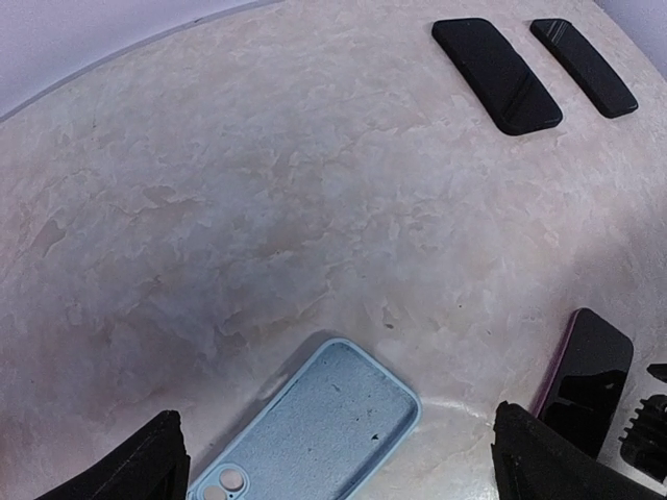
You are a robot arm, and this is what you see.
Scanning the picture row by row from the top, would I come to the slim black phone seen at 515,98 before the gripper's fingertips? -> Yes.
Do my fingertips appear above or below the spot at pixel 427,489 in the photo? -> In the photo, the fingertips are above the spot at pixel 427,489.
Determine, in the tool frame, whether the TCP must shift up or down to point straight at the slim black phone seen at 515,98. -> The gripper should go up.
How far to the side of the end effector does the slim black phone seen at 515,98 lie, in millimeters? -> 164 millimeters to the right, more or less.
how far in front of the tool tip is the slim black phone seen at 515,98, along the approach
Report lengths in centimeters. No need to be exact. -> Around 26 centimeters forward.
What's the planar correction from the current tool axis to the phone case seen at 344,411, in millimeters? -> It's 5 millimeters to the right and 95 millimeters down in the gripper's frame.
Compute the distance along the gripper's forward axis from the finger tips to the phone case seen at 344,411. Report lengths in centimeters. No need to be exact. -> 8 centimeters along the approach axis.
